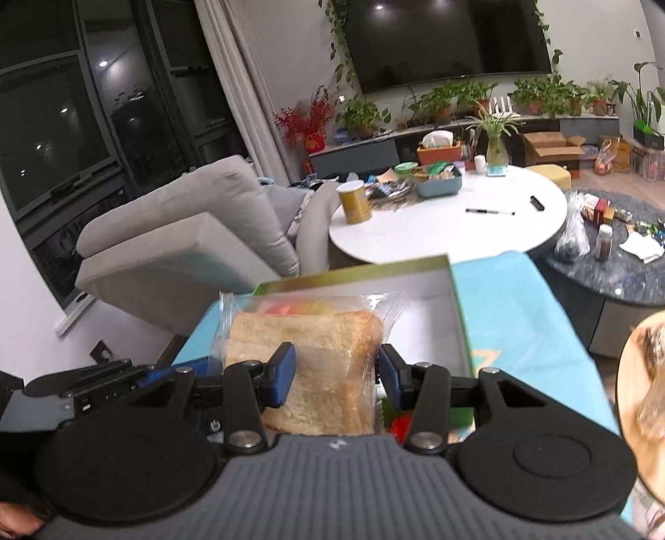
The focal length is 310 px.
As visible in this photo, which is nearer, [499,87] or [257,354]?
[257,354]

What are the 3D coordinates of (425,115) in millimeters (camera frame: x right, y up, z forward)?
(692, 1230, 2067)

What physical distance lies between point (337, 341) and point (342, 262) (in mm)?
813

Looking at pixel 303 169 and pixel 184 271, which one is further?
pixel 303 169

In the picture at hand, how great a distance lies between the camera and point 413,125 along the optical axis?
7.043 feet

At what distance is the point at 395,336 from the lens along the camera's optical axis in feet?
1.255

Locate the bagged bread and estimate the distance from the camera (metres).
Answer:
(308, 357), 0.135 metres

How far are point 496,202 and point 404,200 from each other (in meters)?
0.312

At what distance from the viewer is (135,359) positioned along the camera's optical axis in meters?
1.097

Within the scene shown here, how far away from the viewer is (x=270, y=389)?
0.306ft

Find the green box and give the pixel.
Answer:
(457, 315)

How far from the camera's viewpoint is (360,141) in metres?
2.196

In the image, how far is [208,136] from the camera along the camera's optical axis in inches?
74.79

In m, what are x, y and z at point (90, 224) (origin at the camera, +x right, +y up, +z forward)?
(-0.677, 0.143, 0.648)

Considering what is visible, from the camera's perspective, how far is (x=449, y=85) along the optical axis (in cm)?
188.1

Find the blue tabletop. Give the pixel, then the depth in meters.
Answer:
(519,315), 0.340 meters

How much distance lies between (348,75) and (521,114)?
1.404 m

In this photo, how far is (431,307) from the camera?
0.406 metres

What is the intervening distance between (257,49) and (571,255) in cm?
257.4

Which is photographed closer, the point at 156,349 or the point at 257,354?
the point at 257,354
